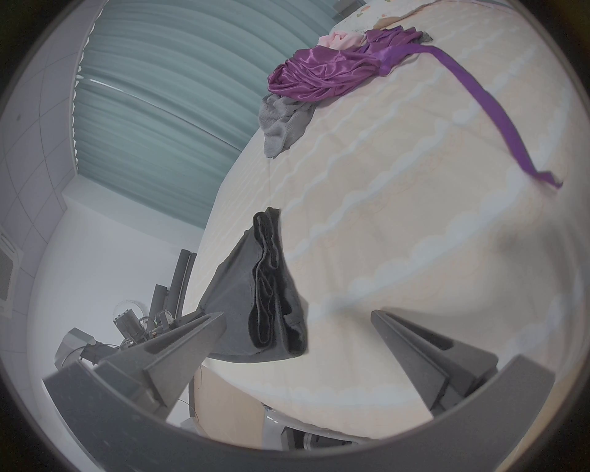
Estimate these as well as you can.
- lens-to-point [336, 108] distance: 0.243 metres.
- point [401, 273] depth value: 0.093 metres.
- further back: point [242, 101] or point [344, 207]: Point [242, 101].
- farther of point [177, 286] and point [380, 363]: Point [177, 286].
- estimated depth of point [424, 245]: 0.087 metres.
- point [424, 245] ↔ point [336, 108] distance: 0.290 metres.
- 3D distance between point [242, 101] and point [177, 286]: 2.393 metres.
